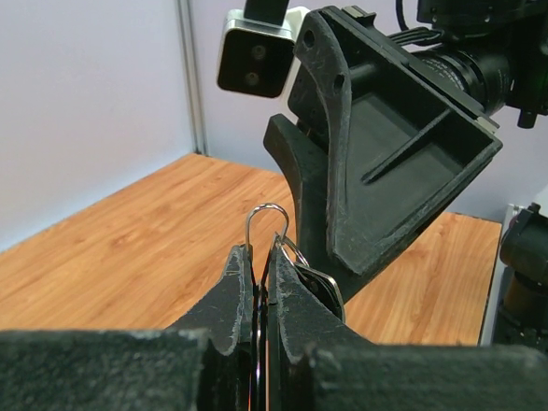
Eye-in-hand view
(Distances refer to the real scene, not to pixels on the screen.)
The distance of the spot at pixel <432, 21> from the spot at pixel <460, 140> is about 4.1 in.
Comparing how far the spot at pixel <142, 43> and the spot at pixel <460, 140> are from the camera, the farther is the spot at pixel <142, 43>.
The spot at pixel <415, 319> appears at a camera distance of 20.3 in.
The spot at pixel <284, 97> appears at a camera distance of 34.9 in.
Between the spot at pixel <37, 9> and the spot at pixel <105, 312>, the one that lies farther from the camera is the spot at pixel <37, 9>.
